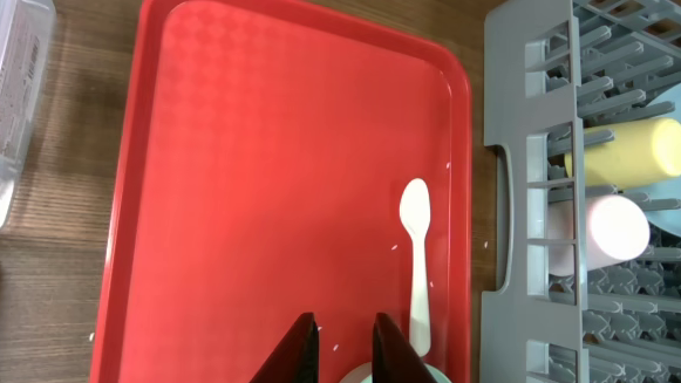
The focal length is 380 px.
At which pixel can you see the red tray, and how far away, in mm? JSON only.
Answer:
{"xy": [266, 162], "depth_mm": 312}

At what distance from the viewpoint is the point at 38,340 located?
0.798 feet

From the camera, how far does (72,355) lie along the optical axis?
24.8cm

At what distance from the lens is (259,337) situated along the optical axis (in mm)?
291

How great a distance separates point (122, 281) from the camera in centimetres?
25.8

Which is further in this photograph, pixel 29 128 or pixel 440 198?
pixel 440 198

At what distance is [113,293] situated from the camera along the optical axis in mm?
250

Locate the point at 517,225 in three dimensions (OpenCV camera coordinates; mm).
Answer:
(167, 32, 353)

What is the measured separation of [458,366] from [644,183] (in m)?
0.246

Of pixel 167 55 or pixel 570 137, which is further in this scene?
pixel 570 137

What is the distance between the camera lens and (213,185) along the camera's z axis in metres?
0.294

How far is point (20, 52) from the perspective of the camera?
0.680ft

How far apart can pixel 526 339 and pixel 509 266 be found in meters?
0.065

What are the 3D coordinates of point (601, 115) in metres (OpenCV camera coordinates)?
(0.285, -0.083, 0.407)

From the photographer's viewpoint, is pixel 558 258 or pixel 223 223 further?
pixel 558 258

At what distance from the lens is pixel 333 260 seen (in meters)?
0.321

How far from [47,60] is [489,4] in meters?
0.428

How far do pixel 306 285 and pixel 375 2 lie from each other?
27.7cm
